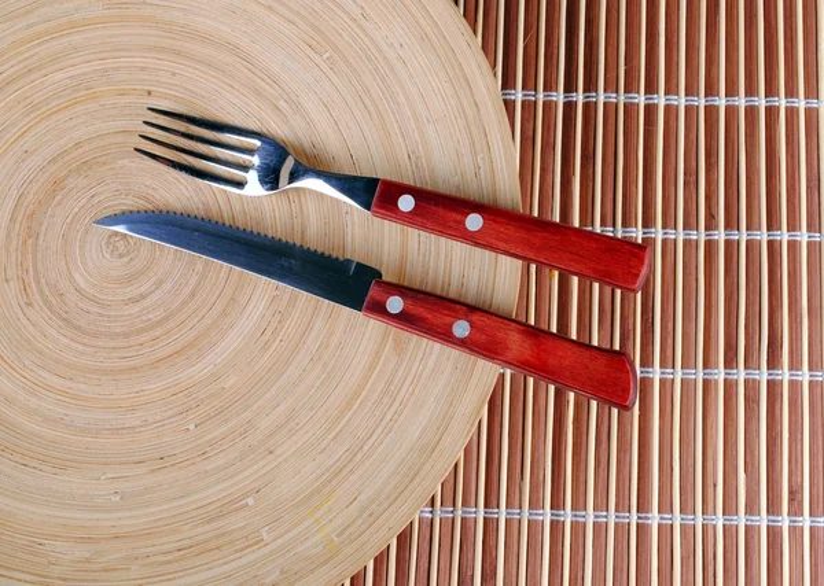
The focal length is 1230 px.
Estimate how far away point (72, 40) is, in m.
0.48
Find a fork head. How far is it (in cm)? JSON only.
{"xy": [252, 163], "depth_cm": 47.7}
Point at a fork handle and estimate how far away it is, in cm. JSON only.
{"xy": [517, 235], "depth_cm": 46.4}
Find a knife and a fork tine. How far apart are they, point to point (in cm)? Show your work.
Knife: pixel (396, 306), depth: about 46.4 cm
Fork tine: pixel (203, 140), depth: about 48.0 cm
Difference in the image plane: about 9.9 cm
Depth difference = 48.0 - 46.4 = 1.6 cm
Total distance = sqrt(difference in the image plane^2 + depth difference^2) = sqrt(9.9^2 + 1.6^2) = 10.0 cm
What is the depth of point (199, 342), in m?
0.48
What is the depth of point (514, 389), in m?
0.52
